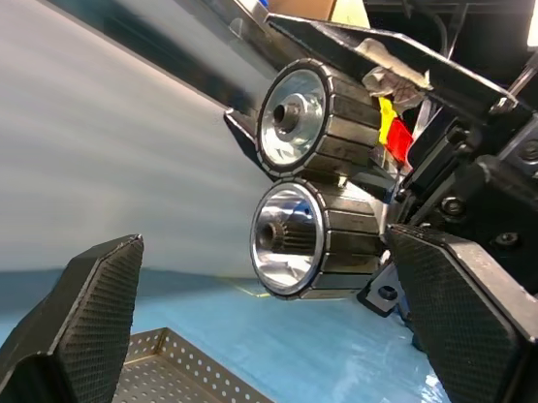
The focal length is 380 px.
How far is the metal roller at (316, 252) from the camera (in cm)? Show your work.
Physical span ≈ 4.1 cm
Edge pixels: (316, 183), (316, 297)
Apparent span = 297 - 183 = 114 px
Depth = focal length × physical span / apparent span = 380 × 4.1 / 114 = 13.7 cm
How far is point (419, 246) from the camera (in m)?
0.087
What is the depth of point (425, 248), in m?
0.085
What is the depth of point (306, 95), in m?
0.127
